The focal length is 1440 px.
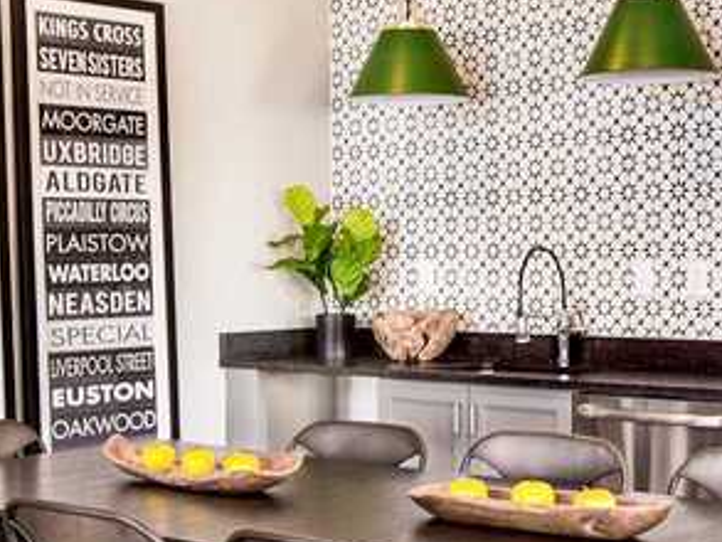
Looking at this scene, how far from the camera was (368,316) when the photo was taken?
6436mm

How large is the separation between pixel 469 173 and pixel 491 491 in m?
3.15

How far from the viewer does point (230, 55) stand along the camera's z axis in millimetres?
6167

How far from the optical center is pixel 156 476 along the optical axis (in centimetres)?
345

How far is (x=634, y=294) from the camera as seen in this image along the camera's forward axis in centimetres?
543

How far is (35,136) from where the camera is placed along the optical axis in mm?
5430

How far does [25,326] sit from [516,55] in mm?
2176

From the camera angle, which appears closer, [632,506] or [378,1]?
[632,506]

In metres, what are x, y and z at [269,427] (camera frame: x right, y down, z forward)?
(-0.37, 0.65, 6.03)

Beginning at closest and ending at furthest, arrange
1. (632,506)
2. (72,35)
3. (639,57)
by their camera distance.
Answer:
(632,506), (639,57), (72,35)

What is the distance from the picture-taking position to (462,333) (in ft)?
19.7

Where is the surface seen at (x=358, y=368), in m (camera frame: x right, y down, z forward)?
(-0.01, 0.38, 5.69)

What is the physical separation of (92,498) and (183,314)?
2.62 metres

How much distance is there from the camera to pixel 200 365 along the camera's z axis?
605 cm

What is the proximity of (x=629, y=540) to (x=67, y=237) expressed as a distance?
3311 mm

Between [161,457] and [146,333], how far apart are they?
231cm

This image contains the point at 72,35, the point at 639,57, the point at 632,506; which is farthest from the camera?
the point at 72,35

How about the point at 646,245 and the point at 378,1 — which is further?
the point at 378,1

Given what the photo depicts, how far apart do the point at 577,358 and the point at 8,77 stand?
2360 millimetres

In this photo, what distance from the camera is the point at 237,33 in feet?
20.3

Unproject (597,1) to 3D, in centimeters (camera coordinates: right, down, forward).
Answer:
(91, -105, 554)

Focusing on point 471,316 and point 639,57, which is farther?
point 471,316

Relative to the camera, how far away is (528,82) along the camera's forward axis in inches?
228
